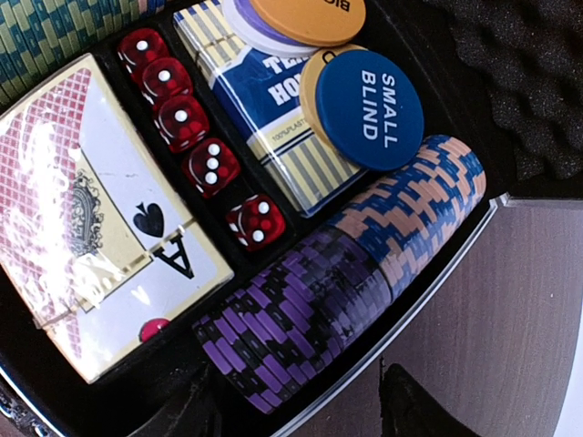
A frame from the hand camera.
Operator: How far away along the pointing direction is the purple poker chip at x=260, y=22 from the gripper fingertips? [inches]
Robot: I'd say 1.9in.
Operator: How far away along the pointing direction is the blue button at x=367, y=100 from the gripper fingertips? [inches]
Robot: I'd say 2.0in.
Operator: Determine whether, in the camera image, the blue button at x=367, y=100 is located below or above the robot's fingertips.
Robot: In the camera image, the blue button at x=367, y=100 is above the robot's fingertips.
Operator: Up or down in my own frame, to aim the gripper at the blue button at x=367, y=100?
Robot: You'd move up.
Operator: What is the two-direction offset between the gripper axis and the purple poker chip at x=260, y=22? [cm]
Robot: Move 1.4cm to the left and 11.1cm up.
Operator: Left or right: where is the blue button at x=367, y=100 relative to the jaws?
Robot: The blue button at x=367, y=100? right.
